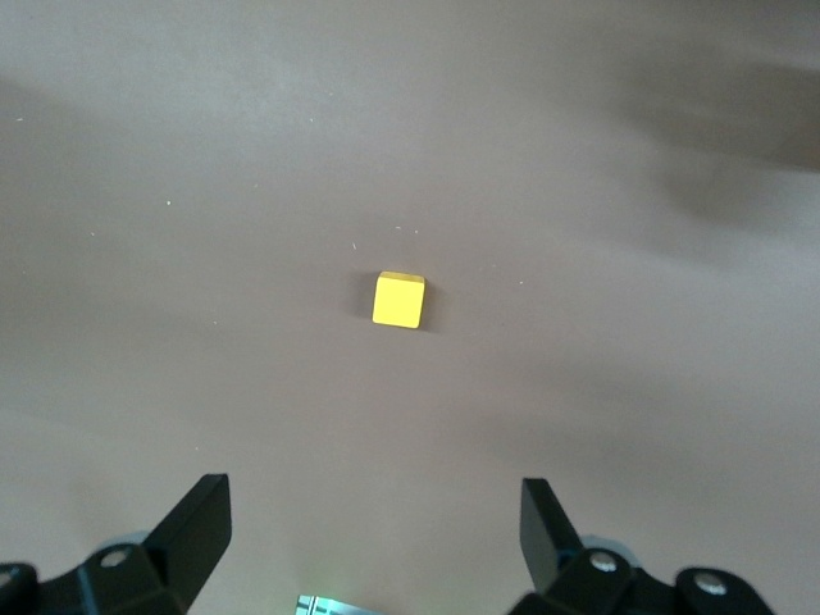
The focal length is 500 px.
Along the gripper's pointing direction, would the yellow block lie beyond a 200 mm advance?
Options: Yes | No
Yes
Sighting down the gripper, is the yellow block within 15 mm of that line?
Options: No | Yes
No
